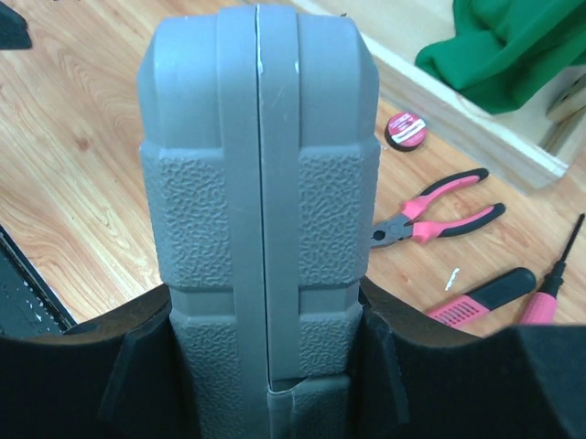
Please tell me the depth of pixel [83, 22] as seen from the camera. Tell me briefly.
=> Maybe 43.6 centimetres.
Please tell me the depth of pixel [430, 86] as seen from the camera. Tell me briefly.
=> Maybe 35.3 centimetres.
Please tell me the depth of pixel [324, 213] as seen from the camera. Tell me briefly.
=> Maybe 7.4 centimetres.
